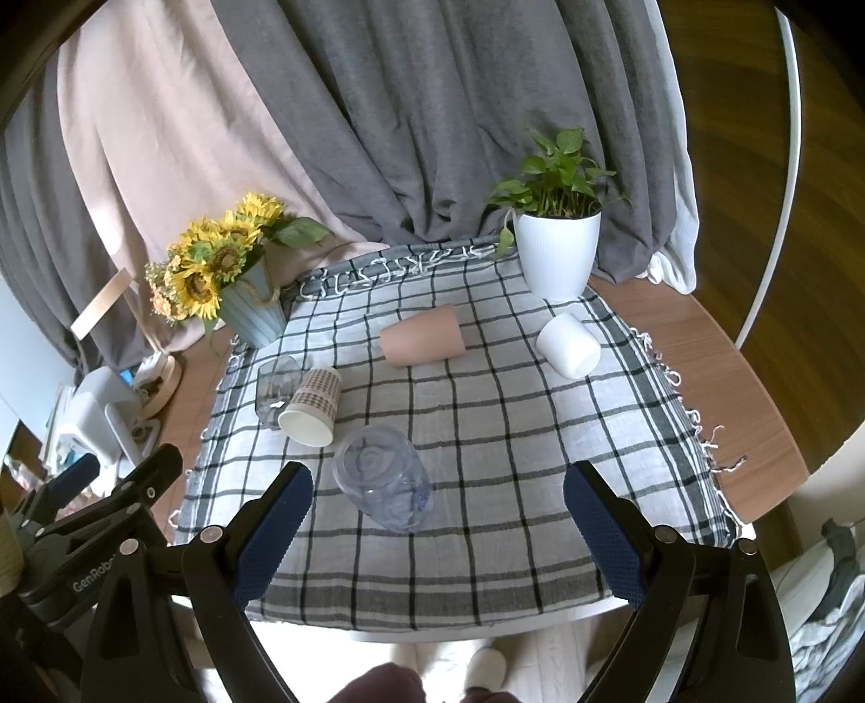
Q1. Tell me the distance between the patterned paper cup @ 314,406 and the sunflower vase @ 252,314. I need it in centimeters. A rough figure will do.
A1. 28

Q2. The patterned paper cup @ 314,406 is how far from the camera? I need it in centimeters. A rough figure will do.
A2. 38

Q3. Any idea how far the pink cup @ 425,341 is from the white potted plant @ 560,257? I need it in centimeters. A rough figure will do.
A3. 24

